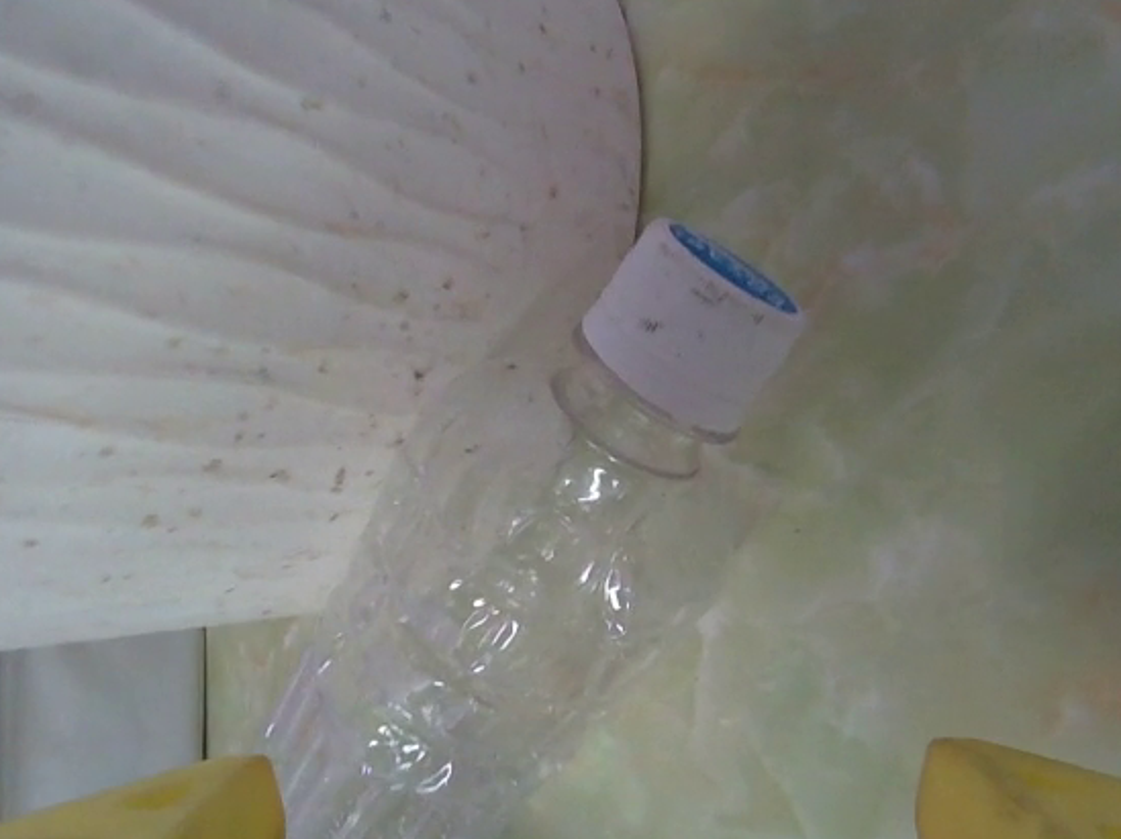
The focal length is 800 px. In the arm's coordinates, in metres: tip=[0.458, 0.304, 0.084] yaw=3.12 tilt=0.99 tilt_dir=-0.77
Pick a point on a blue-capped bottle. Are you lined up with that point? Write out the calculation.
Blue-capped bottle: pixel (552, 527)
Spot straight below the gripper: (883, 727)
Error right in the image ≈ -0.027 m
Error up in the image ≈ 0.034 m
Image right, in the arm's axes = (cos(yaw), sin(yaw)) = (cos(3.12), sin(3.12)) = (-1.000, 0.022)
Image up, in the arm's axes = (-sin(yaw), cos(yaw)) = (-0.022, -1.000)
Move = error right · image right + error up · image up = -0.027 · (-1.000, 0.022) + 0.034 · (-0.022, -1.000) = (0.026, -0.035) m
New position = tip + move = (0.458, 0.304) + (0.026, -0.035) = (0.484, 0.269) m
Length of the move = √(0.026² + (-0.035)²) = 0.044 m
Lined up (within 0.02 m)? 0.044 ≥ 0.02, so no
